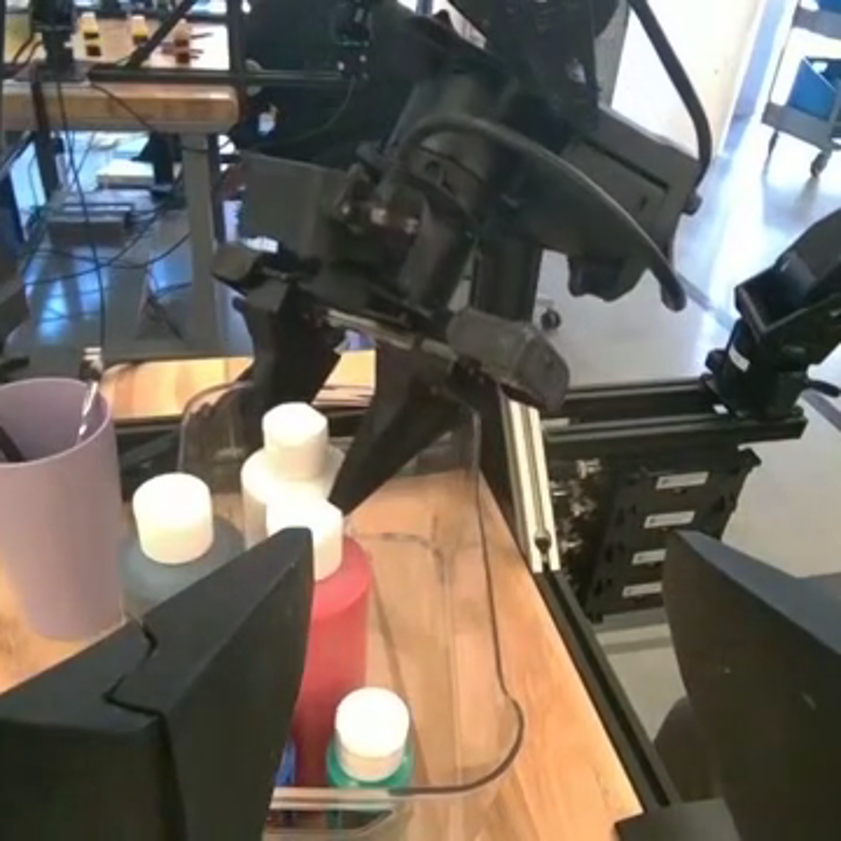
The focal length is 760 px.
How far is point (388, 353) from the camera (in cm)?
30.5
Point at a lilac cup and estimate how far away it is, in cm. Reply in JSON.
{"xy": [43, 505], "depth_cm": 36.5}
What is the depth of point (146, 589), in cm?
27.7
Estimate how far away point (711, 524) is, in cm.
65.1
